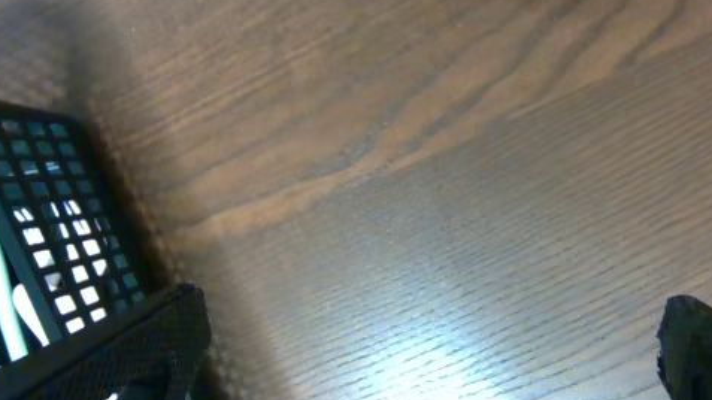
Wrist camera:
Estimate the distance from the fingertips to the black basket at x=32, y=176. Approximately 9.8 inches.
